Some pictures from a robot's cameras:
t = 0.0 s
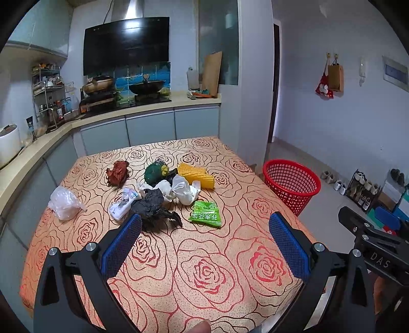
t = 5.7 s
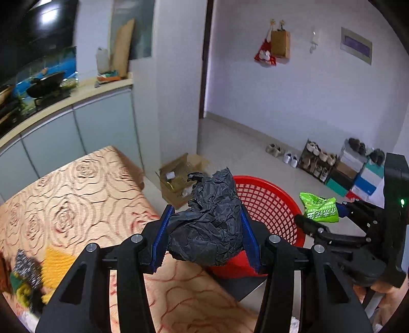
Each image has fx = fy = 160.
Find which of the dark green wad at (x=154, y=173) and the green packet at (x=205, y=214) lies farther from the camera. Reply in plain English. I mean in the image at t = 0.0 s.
The dark green wad, it's more distant.

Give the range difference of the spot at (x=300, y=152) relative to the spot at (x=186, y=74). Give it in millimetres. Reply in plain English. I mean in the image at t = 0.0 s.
I'd say 591 mm.

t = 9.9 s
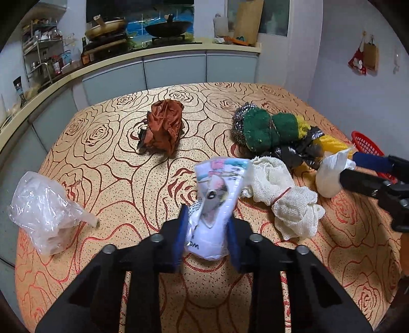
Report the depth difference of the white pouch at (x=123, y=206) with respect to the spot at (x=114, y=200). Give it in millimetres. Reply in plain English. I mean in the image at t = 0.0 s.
-59 mm.

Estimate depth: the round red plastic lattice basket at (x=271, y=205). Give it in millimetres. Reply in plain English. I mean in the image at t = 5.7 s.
That's 326 mm.

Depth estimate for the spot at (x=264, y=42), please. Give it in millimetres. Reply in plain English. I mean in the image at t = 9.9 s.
Approximately 721 mm.

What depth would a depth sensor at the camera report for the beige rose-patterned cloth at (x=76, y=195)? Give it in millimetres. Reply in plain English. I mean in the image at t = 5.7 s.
Roughly 235 mm.

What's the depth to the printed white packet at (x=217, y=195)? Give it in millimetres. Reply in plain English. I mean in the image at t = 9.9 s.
108 mm or so.

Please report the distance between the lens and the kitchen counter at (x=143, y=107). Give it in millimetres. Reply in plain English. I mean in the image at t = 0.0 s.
996 mm.

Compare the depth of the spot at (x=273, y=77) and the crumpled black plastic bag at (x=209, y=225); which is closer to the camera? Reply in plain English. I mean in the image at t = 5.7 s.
It looks like the crumpled black plastic bag at (x=209, y=225) is nearer.

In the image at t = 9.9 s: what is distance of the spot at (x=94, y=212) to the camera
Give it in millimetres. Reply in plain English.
Around 136 mm.

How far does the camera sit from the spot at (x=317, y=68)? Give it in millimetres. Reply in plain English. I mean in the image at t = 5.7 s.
1034 mm.

